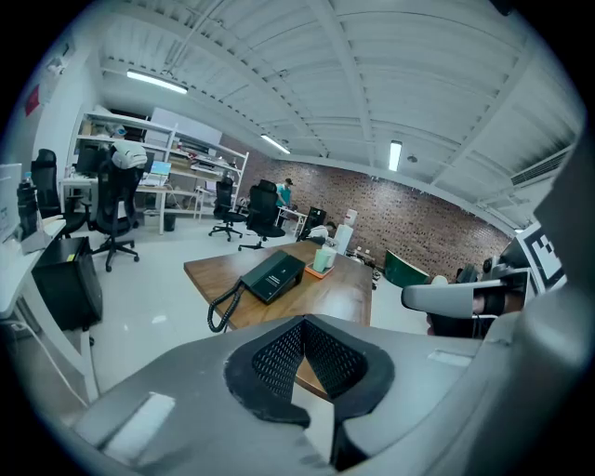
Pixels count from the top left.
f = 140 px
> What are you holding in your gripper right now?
Nothing, the gripper is empty.
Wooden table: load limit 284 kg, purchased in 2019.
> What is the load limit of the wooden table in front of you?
The wooden table's load limit is 284 kg.
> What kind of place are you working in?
I'm in an office or workshop space with desks, shelves and a brick-patterned wall.
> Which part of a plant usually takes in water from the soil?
The roots
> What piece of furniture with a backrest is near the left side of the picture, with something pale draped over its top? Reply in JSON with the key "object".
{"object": "office chair"}
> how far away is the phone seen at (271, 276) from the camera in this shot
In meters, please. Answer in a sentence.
The depth at the phone seen at (271, 276) is 0.4 meters.
